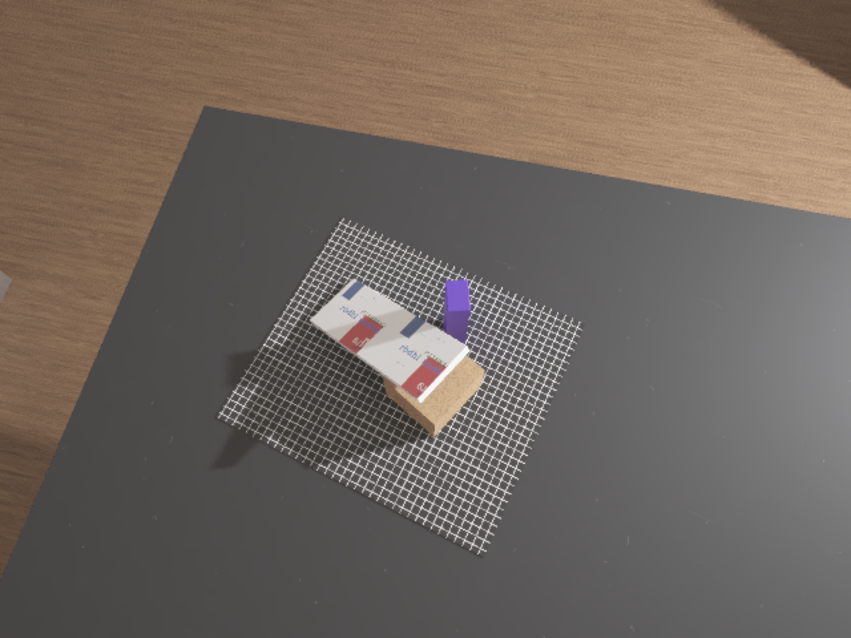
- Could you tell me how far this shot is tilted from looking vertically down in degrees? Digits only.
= 22
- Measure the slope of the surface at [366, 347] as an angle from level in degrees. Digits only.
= 26
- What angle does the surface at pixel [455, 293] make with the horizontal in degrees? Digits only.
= 0
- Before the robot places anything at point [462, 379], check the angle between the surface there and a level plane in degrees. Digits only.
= 1
